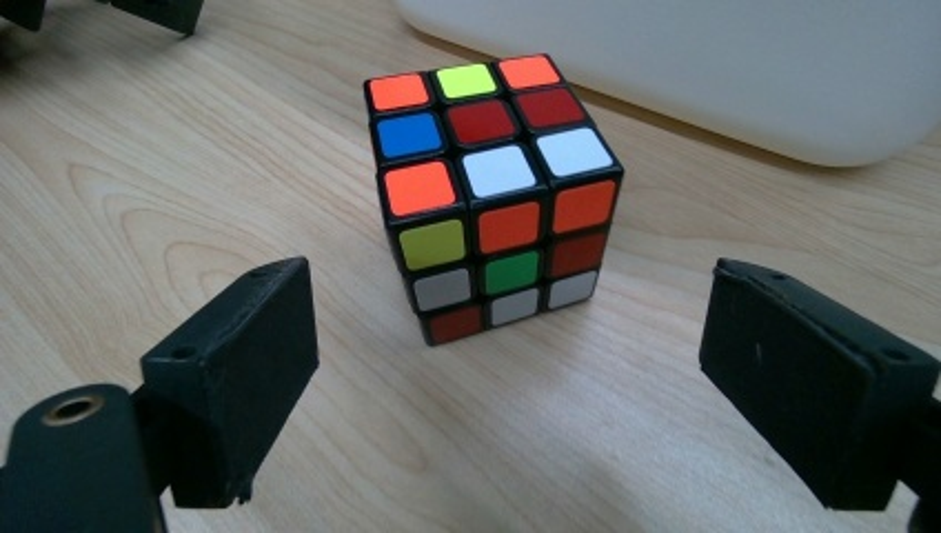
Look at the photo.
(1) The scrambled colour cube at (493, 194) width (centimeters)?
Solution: 5.5 centimeters
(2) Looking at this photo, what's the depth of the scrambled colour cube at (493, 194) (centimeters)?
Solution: 10.7 centimeters
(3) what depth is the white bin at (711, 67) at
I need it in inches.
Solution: 6.8 inches
